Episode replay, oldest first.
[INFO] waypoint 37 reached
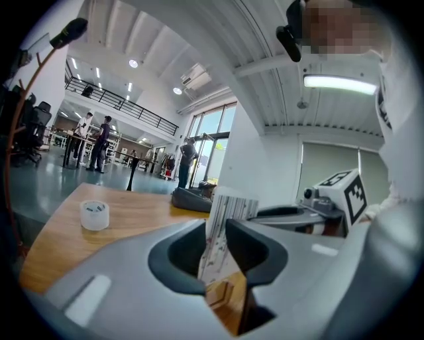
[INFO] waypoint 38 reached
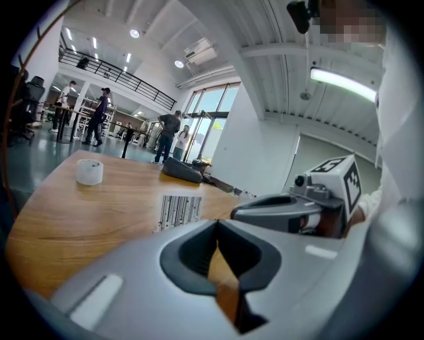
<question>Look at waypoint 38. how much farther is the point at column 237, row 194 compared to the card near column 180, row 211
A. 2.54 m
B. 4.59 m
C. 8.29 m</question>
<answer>A. 2.54 m</answer>
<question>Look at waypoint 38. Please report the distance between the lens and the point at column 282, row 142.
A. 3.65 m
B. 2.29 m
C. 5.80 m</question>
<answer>B. 2.29 m</answer>
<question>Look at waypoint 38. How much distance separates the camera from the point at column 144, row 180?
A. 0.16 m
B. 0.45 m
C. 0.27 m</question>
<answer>B. 0.45 m</answer>
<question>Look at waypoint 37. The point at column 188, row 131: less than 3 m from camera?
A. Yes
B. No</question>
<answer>B. No</answer>
